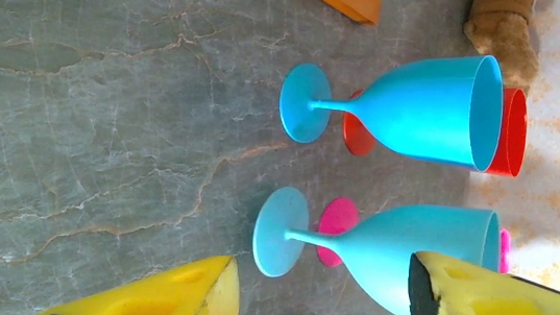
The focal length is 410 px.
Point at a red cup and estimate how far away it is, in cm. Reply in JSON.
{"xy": [509, 155], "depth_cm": 39.1}
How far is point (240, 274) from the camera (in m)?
0.337
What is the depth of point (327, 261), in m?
0.435
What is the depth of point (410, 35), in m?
0.557
